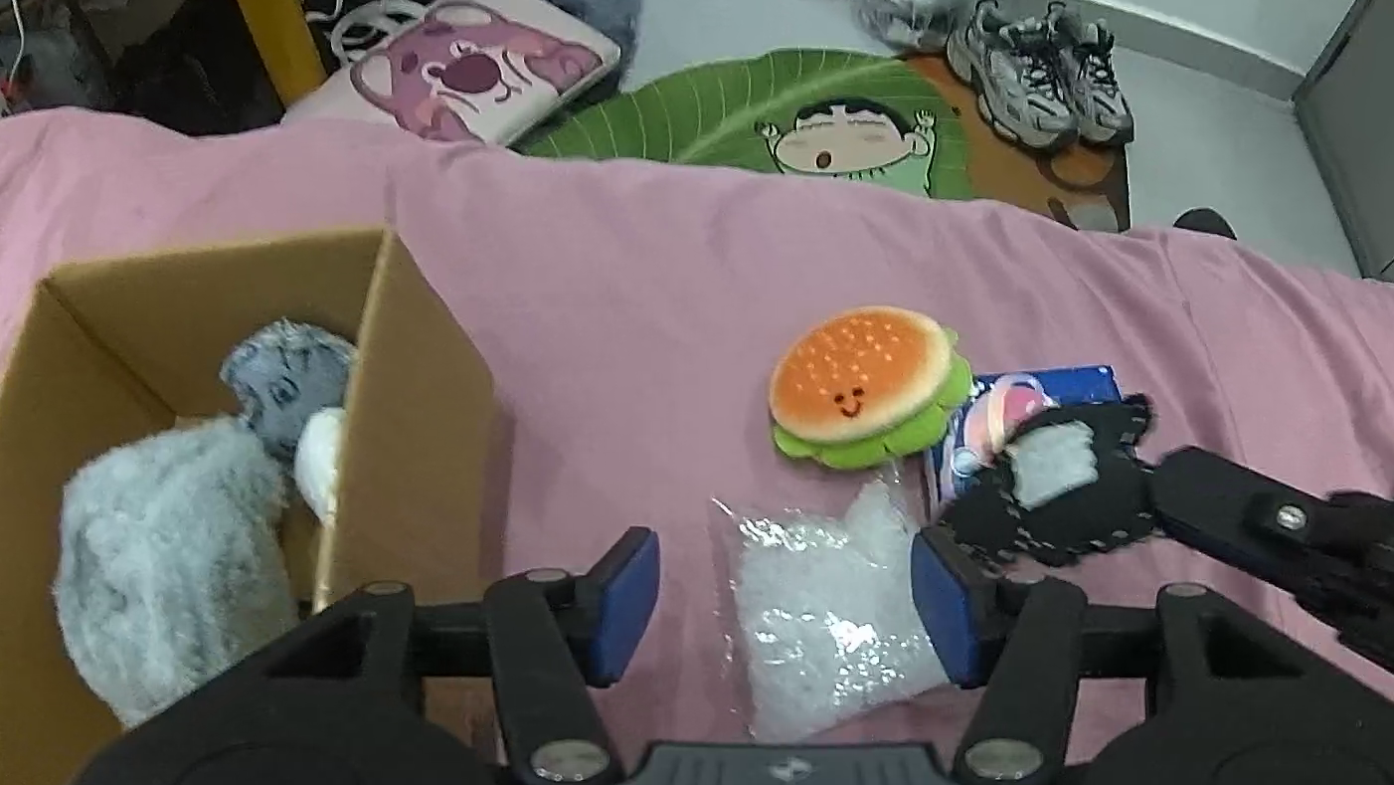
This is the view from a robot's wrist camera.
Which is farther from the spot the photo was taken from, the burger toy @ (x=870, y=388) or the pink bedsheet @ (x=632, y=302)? pink bedsheet
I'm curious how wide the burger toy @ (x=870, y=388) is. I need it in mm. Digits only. 57
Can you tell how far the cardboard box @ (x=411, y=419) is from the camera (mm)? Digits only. 152
